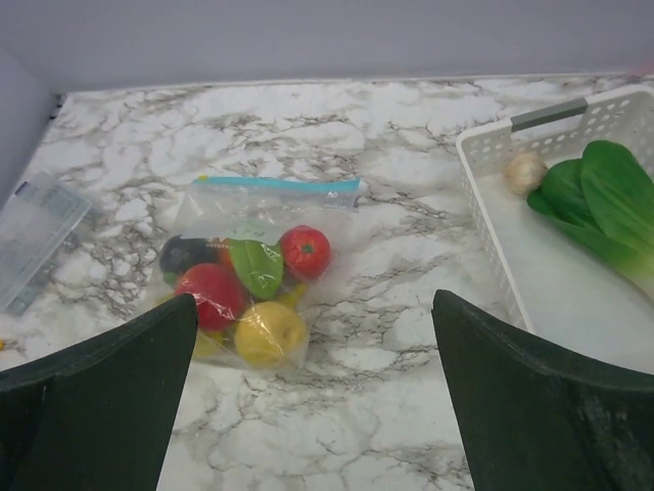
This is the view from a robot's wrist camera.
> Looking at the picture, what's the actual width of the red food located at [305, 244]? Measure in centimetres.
5.5
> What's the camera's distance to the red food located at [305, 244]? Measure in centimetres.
44.7
